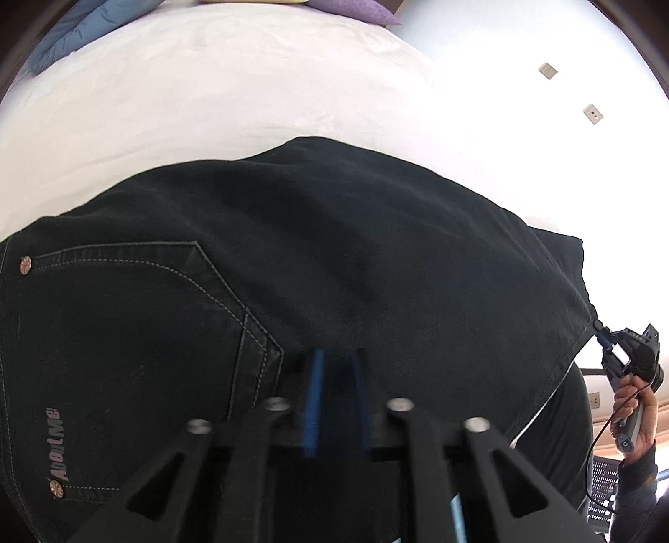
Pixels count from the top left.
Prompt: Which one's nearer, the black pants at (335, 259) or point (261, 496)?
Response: Point (261, 496)

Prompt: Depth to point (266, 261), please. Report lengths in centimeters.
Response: Approximately 12.6 centimetres

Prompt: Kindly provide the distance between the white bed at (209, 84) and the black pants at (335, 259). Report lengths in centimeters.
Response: Approximately 23.3 centimetres

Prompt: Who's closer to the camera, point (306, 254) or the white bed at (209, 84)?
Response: Point (306, 254)

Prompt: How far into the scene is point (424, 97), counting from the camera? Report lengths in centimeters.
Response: Approximately 31.6 centimetres

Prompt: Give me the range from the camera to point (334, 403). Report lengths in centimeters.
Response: Approximately 11.2 centimetres

